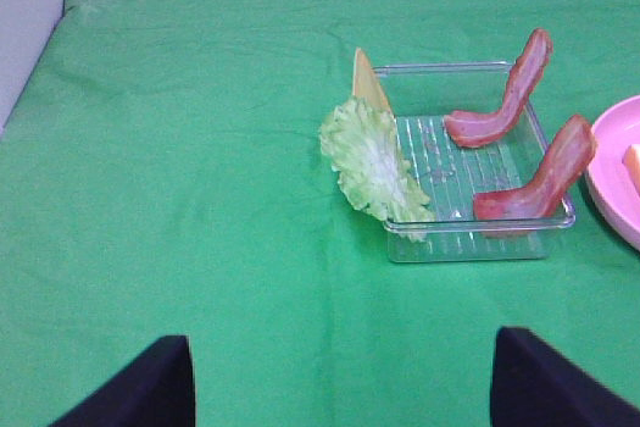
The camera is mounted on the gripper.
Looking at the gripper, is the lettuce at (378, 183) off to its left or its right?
Right

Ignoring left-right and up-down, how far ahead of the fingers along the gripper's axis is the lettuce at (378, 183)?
30.5 cm

